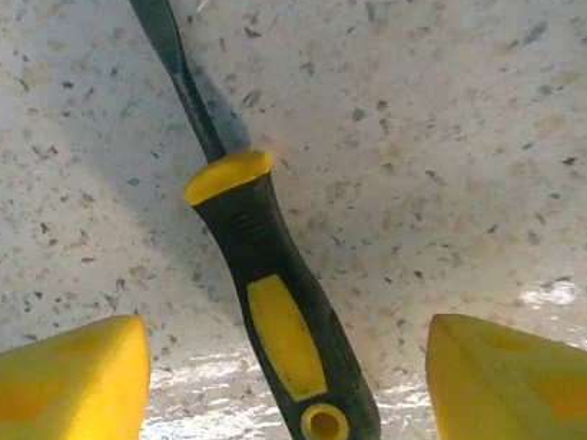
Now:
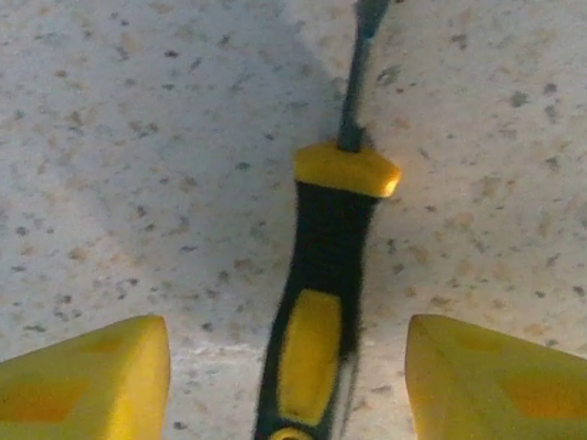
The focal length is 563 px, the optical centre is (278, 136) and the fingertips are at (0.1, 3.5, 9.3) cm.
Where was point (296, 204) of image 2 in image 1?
[182, 212]
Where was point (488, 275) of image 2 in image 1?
[346, 266]
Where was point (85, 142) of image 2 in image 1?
out of view
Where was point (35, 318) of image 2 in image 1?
out of view
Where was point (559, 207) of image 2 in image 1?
[397, 204]
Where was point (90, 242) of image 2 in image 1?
out of view
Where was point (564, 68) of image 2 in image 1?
[391, 87]
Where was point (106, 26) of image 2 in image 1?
[9, 61]
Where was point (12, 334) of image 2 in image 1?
out of view
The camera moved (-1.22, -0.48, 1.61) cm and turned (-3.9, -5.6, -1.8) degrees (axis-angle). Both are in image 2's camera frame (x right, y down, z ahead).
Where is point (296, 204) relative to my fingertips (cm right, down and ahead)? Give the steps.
Match in image 1: (182, 212)
Lens distortion: small
With the camera's turn undone = (182, 212) rotated by (3.9, 5.6, 1.8) degrees = (237, 170)
Shift in x = 237 − 296 = -59 px
Pixels from centre = 237 − 278 = -41 px
Depth = (focal length × move right − pixels from centre × move ahead) / shift = (563 × (-1.22) − (-41) × 1.61) / (-59) = (-686.86 − (-66.01)) / (-59) = -620.85 / (-59) = 10.5 cm
Right of the camera = (x − centre x) × depth / focal length = (296 − 278) × 10.5 / 563 = 0.3 cm
Down from the camera = (y − centre y) × depth / focal length = (204 − 136) × 10.5 / 563 = 1.3 cm
From the fingertips = (right, down, depth) − fingertips = (0.3, 1.3, 10.5) − (0.1, 3.5, 9.3) = (0.2, -2.2, 1.2) cm
Is that point where the fingertips would close? no
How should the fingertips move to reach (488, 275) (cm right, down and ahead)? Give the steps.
Match in image 1: (346, 266)
Lens distortion: small
With the camera's turn undone = (346, 266) rotated by (3.9, 5.6, 1.8) degrees = (398, 231)
Shift in x = 398 − 488 = -90 px
Pixels from centre = 398 − 278 = 120 px
Depth = (focal length × move right − pixels from centre × move ahead) / shift = (563 × (-1.22) − 120 × 1.61) / (-90) = (-686.86 − 193.2) / (-90) = -880.06 / (-90) = 9.8 cm
Right of the camera = (x − centre x) × depth / focal length = (488 − 278) × 9.8 / 563 = 3.7 cm
Down from the camera = (y − centre y) × depth / focal length = (275 − 136) × 9.8 / 563 = 2.4 cm
From the fingertips = (right, down, depth) − fingertips = (3.7, 2.4, 9.8) − (0.1, 3.5, 9.3) = (3.6, -1.1, 0.5) cm
Is that point where the fingertips would close? maybe
